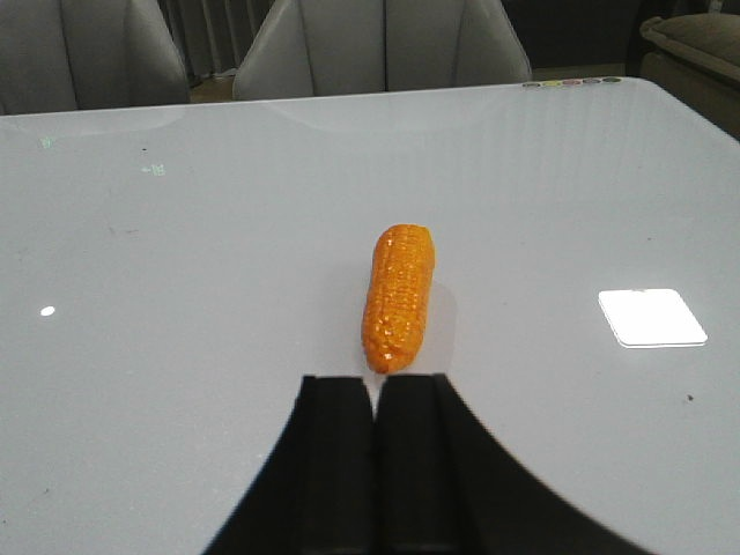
Operator: What's the front-to-back distance from the surface at 434,472 to the surface at 389,125, relative to the camera?
Options: 13.0in | 24.8in
Robot: 24.8in
Operator: What is the depth separation between the surface at 238,535 and the surface at 141,142, the farther of the two?
Options: 25.4in | 18.0in
Robot: 25.4in
Operator: Estimate how far from the lens the surface at 186,429 is.
Options: 12.7in | 7.8in
Robot: 12.7in
Operator: Can you estimate how far the surface at 141,142 is from the surface at 120,421?
Options: 10.2in | 34.5in | 18.7in | 5.5in
Robot: 18.7in
